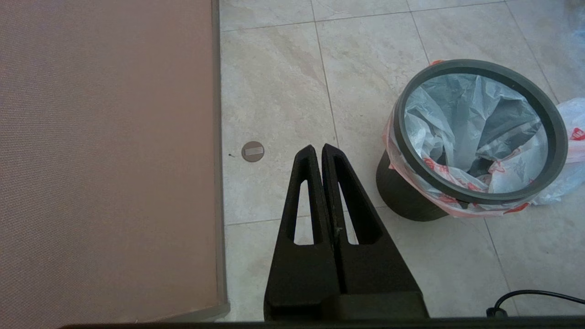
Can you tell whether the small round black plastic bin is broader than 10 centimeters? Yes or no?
Yes
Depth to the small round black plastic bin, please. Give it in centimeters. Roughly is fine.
62
